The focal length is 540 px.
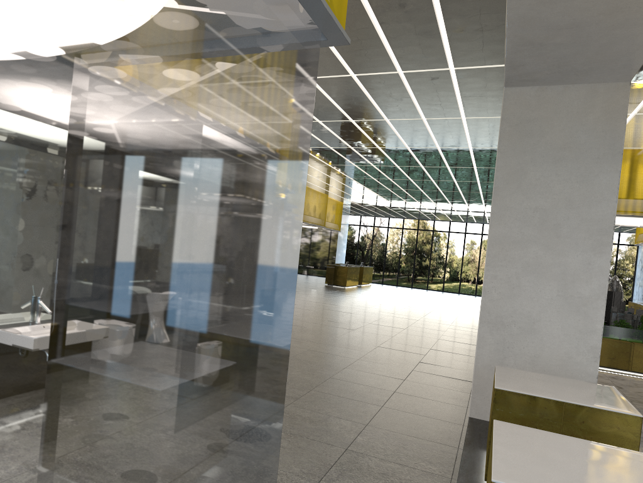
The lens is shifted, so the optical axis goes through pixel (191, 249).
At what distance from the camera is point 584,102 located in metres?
8.11

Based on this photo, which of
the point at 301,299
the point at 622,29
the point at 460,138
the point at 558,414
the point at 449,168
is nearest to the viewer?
the point at 558,414

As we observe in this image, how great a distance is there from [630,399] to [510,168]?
260 inches

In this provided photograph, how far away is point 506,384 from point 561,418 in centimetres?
61

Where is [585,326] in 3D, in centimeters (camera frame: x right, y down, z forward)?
(590, 114, 802)

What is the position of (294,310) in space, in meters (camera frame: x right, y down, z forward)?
(4.04, 2.40, 20.98)

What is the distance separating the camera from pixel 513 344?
848 centimetres

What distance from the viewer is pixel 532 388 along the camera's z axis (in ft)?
19.7

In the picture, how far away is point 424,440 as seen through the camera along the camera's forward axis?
7.38 meters

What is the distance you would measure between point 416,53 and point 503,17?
1.68 metres

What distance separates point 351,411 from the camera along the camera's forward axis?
840 centimetres

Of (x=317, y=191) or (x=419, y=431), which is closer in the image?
(x=419, y=431)

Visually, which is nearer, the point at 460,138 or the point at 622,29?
the point at 622,29

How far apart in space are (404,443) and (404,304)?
76.1ft

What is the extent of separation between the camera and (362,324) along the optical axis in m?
18.8

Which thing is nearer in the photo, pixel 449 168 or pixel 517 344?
pixel 517 344

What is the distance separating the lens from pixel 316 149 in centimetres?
1842

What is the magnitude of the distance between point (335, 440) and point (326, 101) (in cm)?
809

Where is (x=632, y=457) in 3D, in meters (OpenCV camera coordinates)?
(3.29, 1.55, 4.01)

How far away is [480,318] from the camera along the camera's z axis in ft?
28.6

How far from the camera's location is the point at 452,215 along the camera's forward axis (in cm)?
3873

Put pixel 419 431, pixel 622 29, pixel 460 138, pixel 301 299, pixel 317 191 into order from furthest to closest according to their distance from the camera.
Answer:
pixel 317 191 → pixel 301 299 → pixel 460 138 → pixel 419 431 → pixel 622 29

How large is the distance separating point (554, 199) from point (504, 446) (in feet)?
19.2
